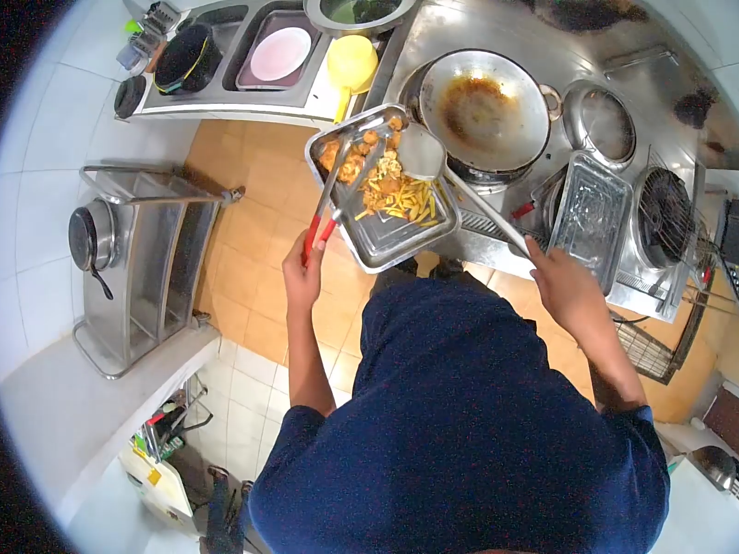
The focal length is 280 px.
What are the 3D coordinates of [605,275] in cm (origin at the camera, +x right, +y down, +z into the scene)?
(61.9, -0.2, 56.2)

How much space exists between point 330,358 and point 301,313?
42.26 inches

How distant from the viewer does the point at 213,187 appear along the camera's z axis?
1207mm

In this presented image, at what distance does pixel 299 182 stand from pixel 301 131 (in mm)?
254

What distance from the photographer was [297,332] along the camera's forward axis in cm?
50.8

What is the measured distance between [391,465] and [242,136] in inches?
61.98

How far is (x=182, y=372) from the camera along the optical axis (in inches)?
50.70

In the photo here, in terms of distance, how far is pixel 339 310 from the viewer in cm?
149.4

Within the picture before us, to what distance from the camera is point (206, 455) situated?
1.984m

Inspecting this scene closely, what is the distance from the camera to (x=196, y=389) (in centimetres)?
175.2

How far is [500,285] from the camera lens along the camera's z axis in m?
1.668

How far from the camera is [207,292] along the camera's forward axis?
5.133ft

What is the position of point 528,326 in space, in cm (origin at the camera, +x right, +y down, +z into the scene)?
(26.4, 8.5, 41.8)

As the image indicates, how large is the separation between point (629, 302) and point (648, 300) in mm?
136

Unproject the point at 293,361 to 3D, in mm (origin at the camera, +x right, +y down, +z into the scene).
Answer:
(-145, 155, 500)

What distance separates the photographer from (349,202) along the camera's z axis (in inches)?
25.23
